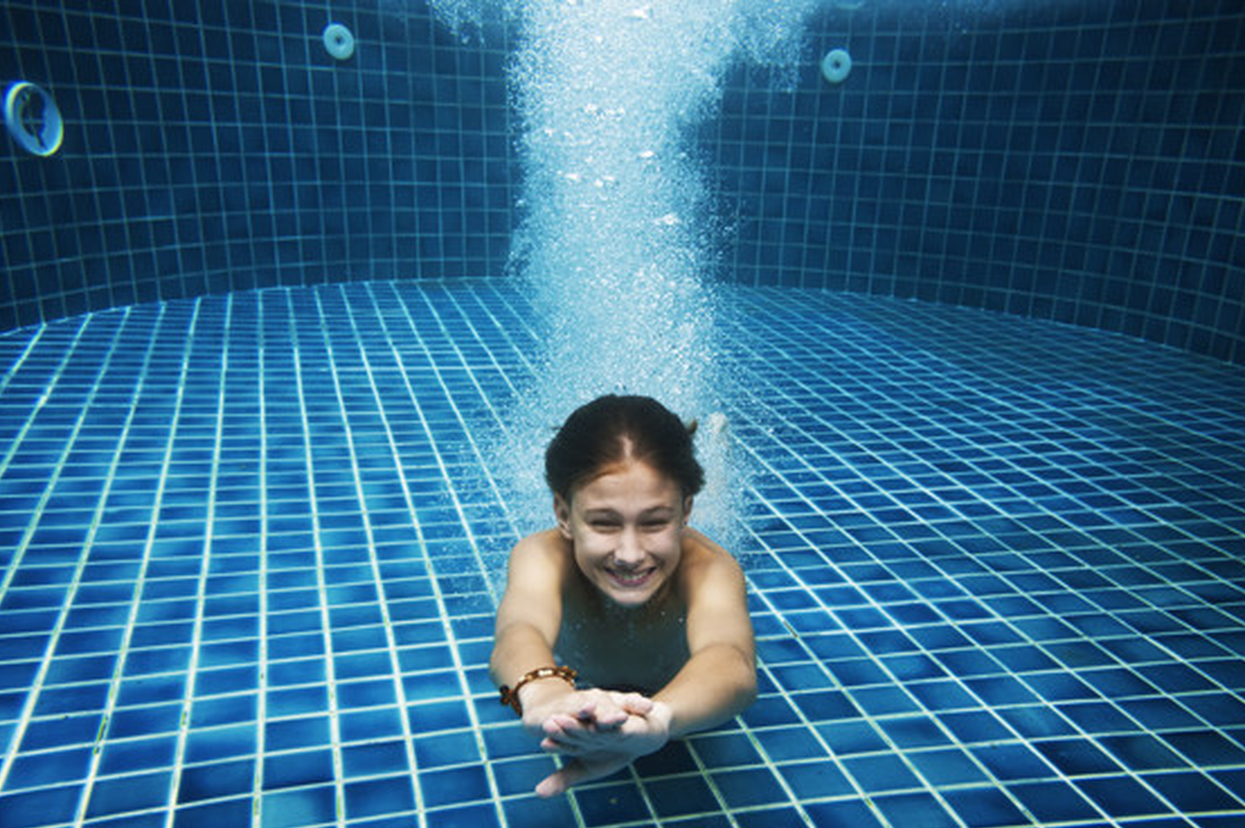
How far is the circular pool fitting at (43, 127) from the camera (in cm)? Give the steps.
Edges: (34, 82), (34, 156)
Real span ≈ 37.2 cm
Span in the image = 156 - 82 = 74 px
Focal length ≈ 970 px
Depth = focal length * real span / span in the image = 970 * 37.2 / 74 = 487.6 cm
